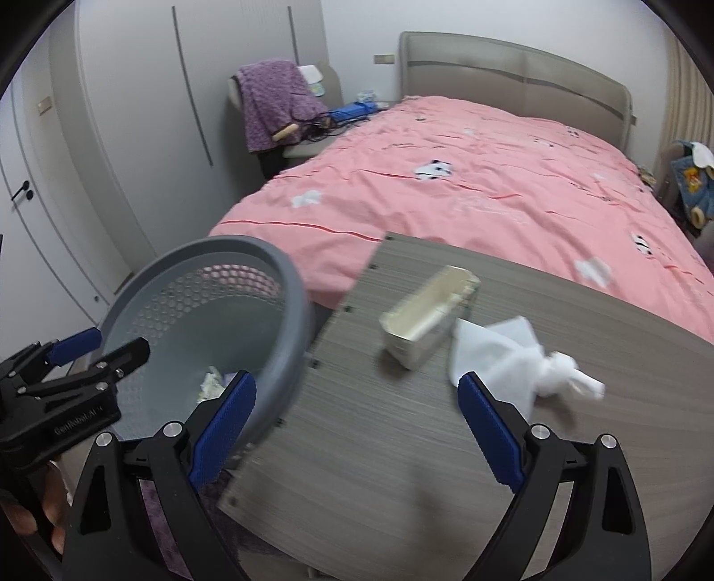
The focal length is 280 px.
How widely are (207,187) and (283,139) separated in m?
0.476

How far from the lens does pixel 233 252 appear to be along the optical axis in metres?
0.294

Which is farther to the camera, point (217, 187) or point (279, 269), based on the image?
point (217, 187)

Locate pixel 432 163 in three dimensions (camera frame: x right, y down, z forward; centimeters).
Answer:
(18.3, -33.1, 59.3)

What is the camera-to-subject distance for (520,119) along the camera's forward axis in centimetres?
121.0

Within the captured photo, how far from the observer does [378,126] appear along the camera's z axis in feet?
3.215

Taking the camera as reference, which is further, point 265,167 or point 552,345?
point 265,167

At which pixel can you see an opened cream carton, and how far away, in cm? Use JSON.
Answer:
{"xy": [424, 317], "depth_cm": 18.2}

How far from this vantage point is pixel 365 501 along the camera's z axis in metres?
0.135

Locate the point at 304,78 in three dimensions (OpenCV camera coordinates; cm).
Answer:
(-27.2, -112.1, 104.2)

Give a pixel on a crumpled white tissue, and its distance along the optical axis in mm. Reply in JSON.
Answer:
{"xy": [512, 357], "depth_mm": 161}

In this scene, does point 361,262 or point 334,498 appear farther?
point 361,262

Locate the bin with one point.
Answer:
(277, 286)

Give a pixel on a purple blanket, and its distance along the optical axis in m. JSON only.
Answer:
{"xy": [272, 103], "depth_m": 0.919}

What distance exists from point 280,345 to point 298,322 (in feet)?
0.081

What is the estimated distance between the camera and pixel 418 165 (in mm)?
601

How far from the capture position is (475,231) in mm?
419

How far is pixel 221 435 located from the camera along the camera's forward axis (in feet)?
0.245

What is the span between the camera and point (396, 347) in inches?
7.11

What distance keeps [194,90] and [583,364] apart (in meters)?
1.592

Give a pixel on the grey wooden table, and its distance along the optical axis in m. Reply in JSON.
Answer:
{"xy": [401, 447], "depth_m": 0.158}

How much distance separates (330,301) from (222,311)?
0.165 m

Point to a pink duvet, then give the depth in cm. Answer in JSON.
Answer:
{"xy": [469, 188], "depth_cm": 51.4}
